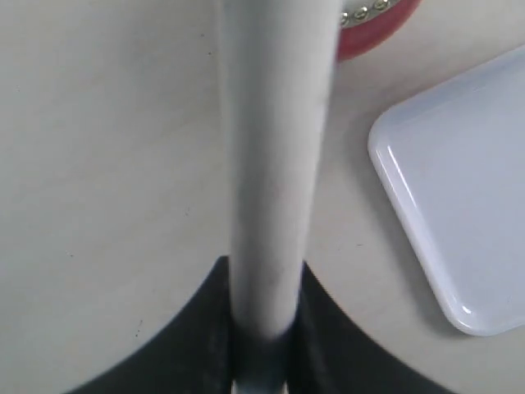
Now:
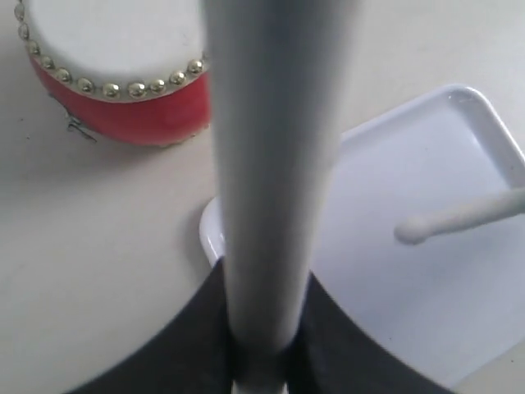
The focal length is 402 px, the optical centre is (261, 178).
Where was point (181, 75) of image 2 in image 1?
[385, 1]
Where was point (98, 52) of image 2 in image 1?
out of view
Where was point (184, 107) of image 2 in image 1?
[377, 29]
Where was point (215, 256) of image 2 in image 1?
[384, 170]
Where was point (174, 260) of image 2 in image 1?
[342, 168]
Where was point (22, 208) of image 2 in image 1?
[211, 117]
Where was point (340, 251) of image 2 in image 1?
[509, 166]
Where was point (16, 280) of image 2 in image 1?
[213, 178]
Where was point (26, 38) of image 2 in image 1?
out of view
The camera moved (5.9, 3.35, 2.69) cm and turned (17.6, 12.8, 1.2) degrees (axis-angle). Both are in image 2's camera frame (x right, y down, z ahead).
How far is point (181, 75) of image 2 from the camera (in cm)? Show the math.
Match in image 1: (385, 1)
Lens distortion: small
Without the rotation = (385, 1) rotated by (-17.6, -12.8, -1.2) degrees = (283, 138)
Shift in x = 283 − 181 = 102 px
Pixels from centre = 283 − 261 = 22 px
Depth = (focal length × move right − pixels from centre × move ahead) ÷ shift = (402 × 5.9 − 22 × 2.69) ÷ 102 = (2371.8 − 59.18) ÷ 102 = 2312.62 ÷ 102 = 22.7 cm
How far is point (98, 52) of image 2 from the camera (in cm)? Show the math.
Match in image 1: out of view, so can't triangulate
Estimated depth ≈ 22.3 cm
